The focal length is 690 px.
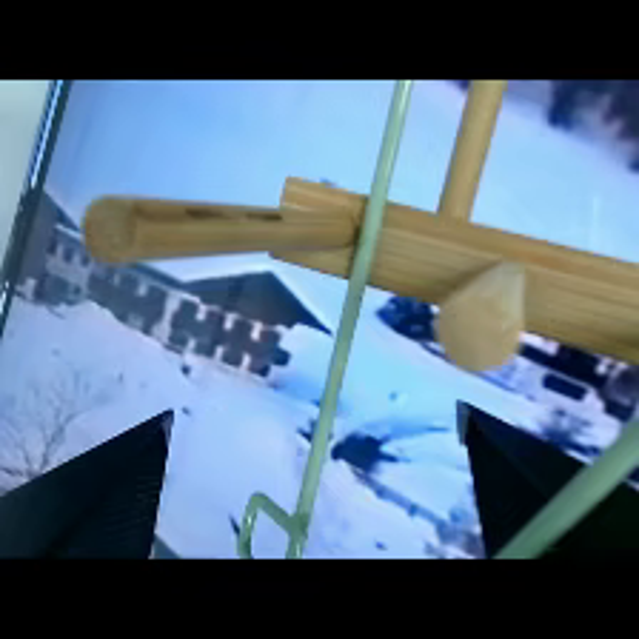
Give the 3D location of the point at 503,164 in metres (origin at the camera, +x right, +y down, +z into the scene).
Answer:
(0.049, -0.040, 0.164)

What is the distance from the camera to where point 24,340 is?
21.8cm

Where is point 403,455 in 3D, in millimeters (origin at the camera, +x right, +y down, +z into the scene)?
(28, 33, 181)

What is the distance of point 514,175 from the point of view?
0.164 meters

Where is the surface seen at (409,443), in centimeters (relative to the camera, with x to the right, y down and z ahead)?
(2.9, 3.0, 18.0)

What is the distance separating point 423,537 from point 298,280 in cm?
7.6

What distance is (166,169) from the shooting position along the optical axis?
19.5 cm

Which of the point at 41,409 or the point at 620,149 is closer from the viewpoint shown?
the point at 620,149

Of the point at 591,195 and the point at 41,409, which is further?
the point at 41,409

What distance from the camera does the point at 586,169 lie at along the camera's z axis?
0.159 metres

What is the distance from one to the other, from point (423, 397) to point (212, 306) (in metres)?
0.064

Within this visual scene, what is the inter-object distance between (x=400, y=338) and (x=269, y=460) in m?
0.051

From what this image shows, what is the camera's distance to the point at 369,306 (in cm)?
18.0

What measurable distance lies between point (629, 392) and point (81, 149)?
0.164m

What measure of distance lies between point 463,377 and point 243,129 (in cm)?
8.8

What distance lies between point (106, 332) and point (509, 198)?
121mm

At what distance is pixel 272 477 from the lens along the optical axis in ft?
0.634

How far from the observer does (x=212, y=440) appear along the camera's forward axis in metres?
0.198

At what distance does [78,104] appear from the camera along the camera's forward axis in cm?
20.3

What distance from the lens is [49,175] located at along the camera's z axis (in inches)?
8.20
